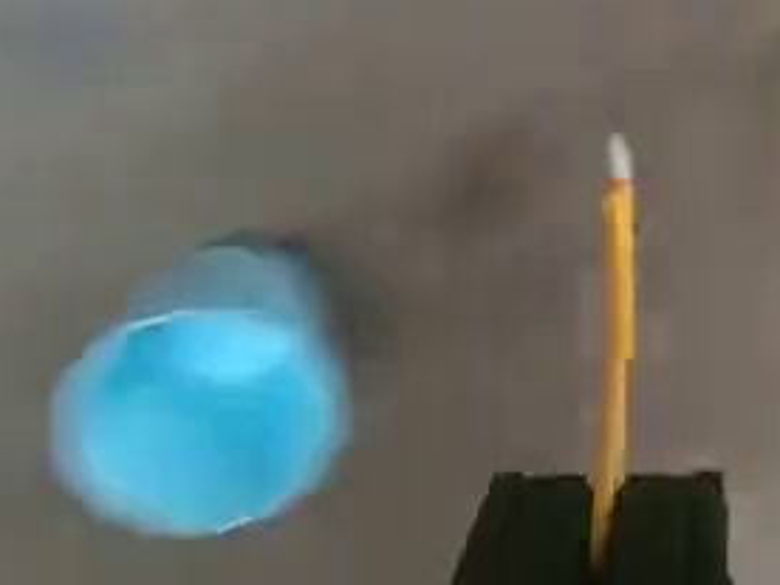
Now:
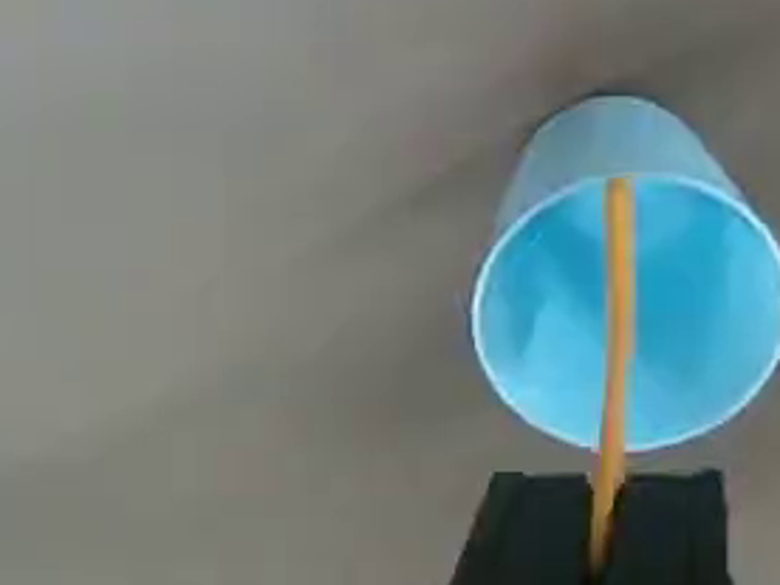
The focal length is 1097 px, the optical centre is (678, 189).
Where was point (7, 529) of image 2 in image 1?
out of view
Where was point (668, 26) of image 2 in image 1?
[279, 196]
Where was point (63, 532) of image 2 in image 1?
out of view
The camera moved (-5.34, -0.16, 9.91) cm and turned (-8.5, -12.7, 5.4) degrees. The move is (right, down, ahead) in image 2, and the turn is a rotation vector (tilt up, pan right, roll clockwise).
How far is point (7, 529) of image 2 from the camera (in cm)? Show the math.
Same point in image 1: out of view, so can't triangulate
Depth by eye ≈ 35.8 cm
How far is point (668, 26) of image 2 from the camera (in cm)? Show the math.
Same point in image 1: (279, 196)
Lens distortion: small
With the camera's turn undone = (279, 196) rotated by (8.5, 12.7, -5.4) degrees = (531, 61)
Parallax in x = 531 - 668 = -137 px
Pixels from centre = 531 - 678 = -147 px
Depth = (focal length · move right - pixels from centre · move ahead) / parallax = (1097 · (-5.34) - (-147) · 9.91) / (-137) = (-5857.98 - (-1456.77)) / (-137) = -4401.21 / (-137) = 32.1 cm
